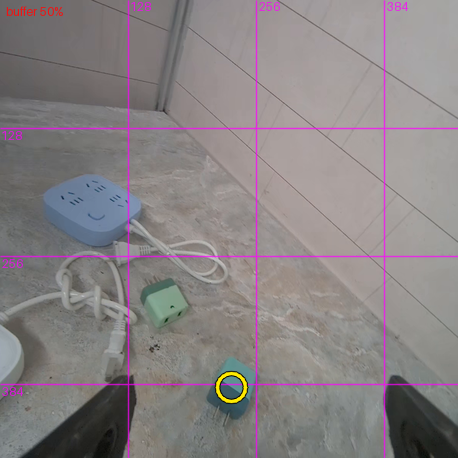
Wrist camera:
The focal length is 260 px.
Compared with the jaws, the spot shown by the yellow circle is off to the left.
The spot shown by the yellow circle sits 27.8 centimeters from the camera.
